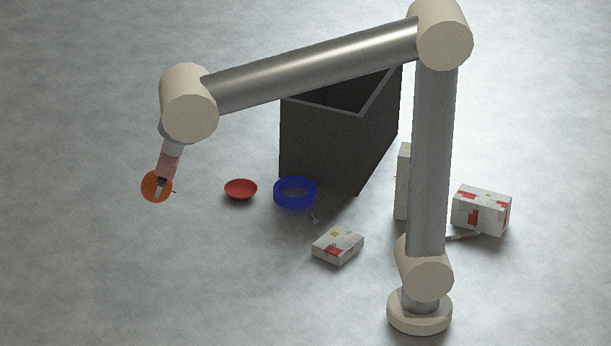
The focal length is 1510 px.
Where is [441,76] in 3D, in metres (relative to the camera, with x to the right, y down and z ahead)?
(0.253, -0.179, 2.811)

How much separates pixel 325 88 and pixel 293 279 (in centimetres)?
64.8

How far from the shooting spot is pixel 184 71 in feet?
9.16

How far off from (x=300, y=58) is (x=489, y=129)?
1.15m

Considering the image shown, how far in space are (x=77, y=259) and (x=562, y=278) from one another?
41.94 inches

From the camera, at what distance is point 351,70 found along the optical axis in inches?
109.11

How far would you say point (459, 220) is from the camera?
344.6 centimetres

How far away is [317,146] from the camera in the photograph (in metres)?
3.51

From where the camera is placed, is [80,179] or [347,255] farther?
[80,179]

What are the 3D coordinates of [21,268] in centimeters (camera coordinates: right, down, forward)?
(-61.7, 20.8, 328.1)

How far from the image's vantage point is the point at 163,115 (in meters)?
2.74

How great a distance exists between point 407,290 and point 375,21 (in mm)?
1365

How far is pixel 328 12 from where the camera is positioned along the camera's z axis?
169.20 inches

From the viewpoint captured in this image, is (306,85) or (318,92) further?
(318,92)

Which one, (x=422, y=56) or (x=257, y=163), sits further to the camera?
(x=257, y=163)

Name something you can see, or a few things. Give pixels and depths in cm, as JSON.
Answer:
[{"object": "bowl", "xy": [241, 188], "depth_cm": 355.1}, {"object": "box", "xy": [480, 210], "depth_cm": 340.7}]

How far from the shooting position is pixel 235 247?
3366 millimetres

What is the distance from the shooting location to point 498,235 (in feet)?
11.23
